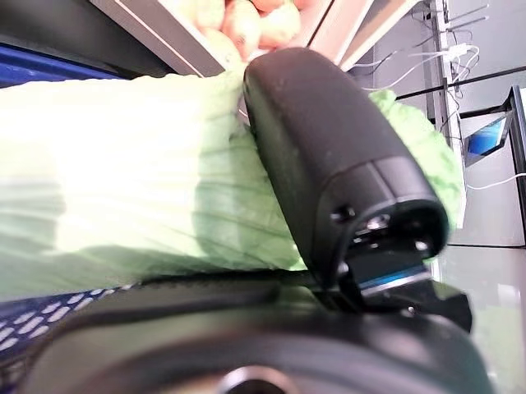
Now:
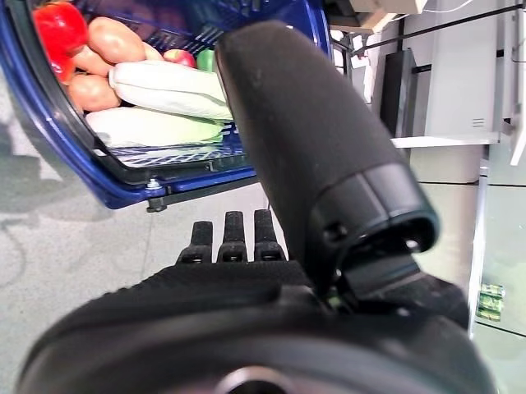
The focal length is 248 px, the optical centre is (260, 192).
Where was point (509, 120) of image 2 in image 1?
hidden
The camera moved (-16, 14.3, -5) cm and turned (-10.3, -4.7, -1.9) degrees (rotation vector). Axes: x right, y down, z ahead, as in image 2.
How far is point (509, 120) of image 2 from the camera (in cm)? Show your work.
Match in image 1: hidden, so can't triangulate
Depth by eye: about 100.4 cm
